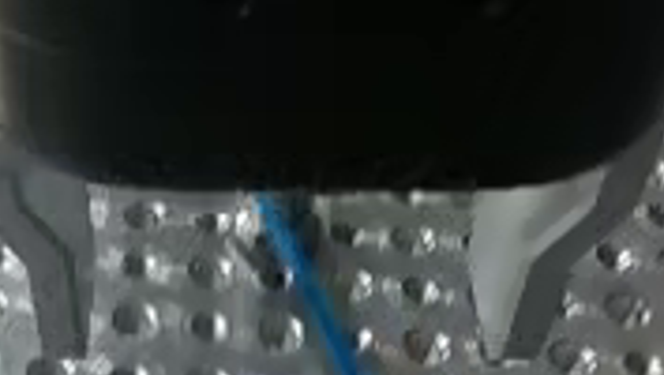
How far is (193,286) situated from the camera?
8.73 inches

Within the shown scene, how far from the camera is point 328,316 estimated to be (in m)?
0.22

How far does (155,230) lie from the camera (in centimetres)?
23.0

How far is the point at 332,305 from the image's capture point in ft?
0.74

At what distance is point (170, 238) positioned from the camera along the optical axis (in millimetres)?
230

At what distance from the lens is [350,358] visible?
0.22 metres

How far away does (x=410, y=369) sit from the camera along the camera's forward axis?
21.7 cm
